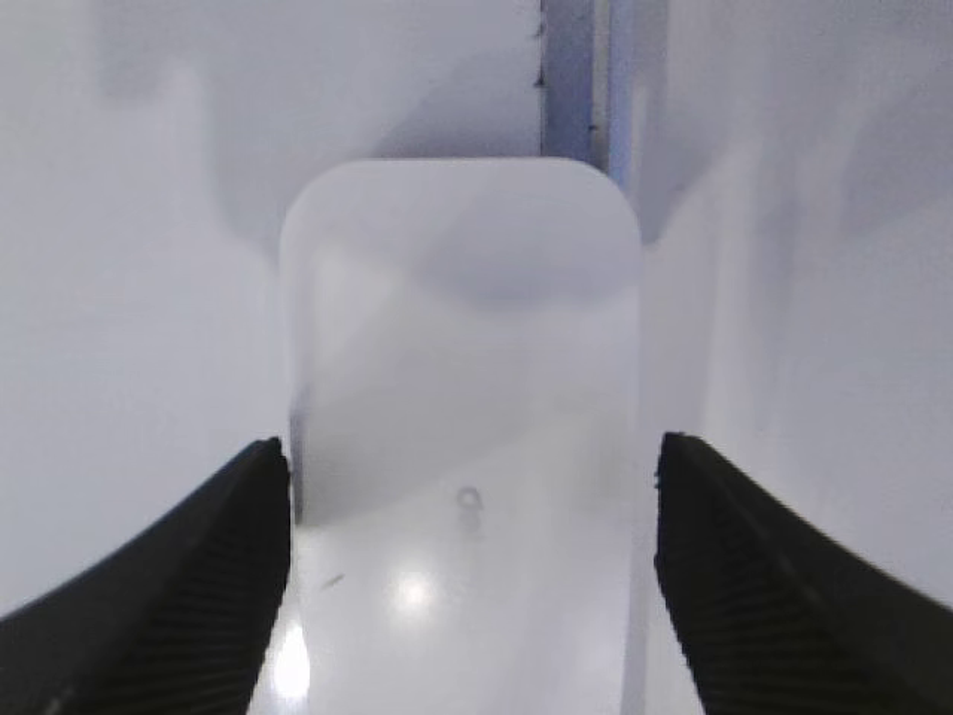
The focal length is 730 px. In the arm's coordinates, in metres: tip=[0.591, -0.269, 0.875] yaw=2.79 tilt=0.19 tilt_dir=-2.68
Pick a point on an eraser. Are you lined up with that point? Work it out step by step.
Eraser: at (462, 344)
Where the gripper would land: (462, 450)
Error right in the image: about 0.000 m
Error up in the image: about 0.019 m
Image right, in the arm's axes = (cos(yaw), sin(yaw)) = (cos(2.79), sin(2.79)) = (-0.939, 0.344)
Image up, in the arm's axes = (-sin(yaw), cos(yaw)) = (-0.344, -0.939)
Move = error right * image right + error up * image up = 0.000 * (-0.939, 0.344) + 0.019 * (-0.344, -0.939) = (-0.007, -0.018) m
Target = tip + move = (0.591, -0.269) + (-0.007, -0.018) = (0.584, -0.287) m
Length of the move = sqrt((-0.007)^2 + (-0.018)^2) = 0.019 m
Lined up (within 0.02 m)? 0.019 < 0.02, so yes
